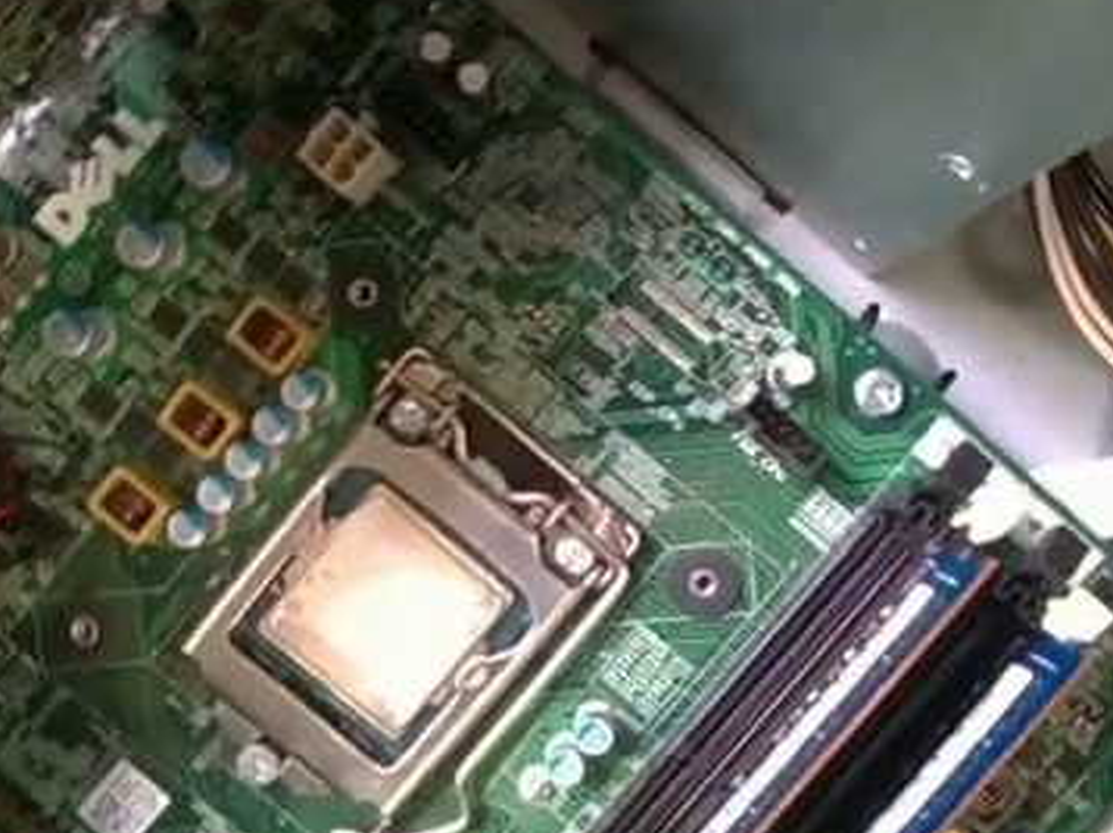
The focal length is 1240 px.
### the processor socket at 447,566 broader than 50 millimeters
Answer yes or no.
yes

